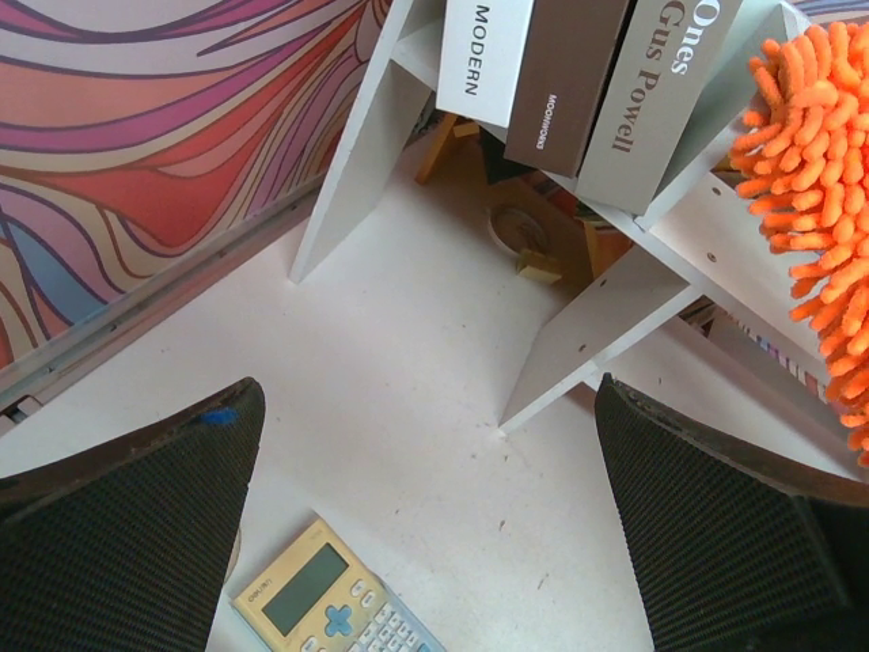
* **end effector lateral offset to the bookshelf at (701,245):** right 7.1 inches
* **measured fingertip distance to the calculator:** 10.8 inches
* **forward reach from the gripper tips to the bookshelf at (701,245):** 7.3 inches
